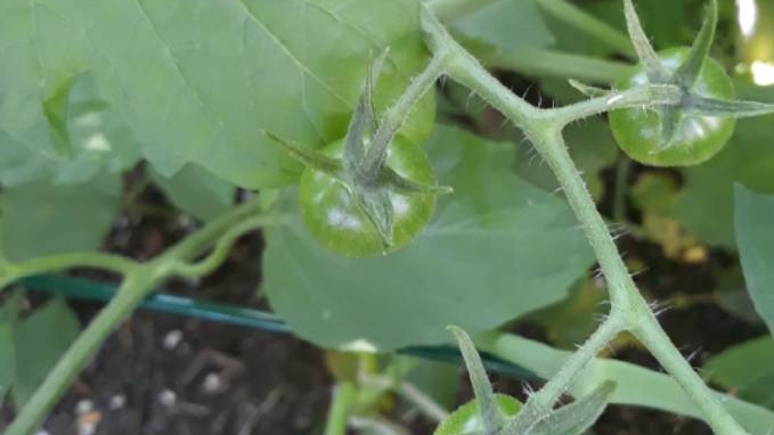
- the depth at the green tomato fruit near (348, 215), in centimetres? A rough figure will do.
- 20 centimetres.
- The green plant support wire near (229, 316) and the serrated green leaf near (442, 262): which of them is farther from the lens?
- The green plant support wire.
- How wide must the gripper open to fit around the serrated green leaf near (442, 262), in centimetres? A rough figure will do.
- 3 centimetres.
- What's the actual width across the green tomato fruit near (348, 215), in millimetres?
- 16 millimetres.
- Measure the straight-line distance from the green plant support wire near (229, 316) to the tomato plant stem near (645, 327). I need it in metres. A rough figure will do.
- 0.13 metres.
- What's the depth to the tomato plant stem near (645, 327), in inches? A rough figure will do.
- 8 inches.
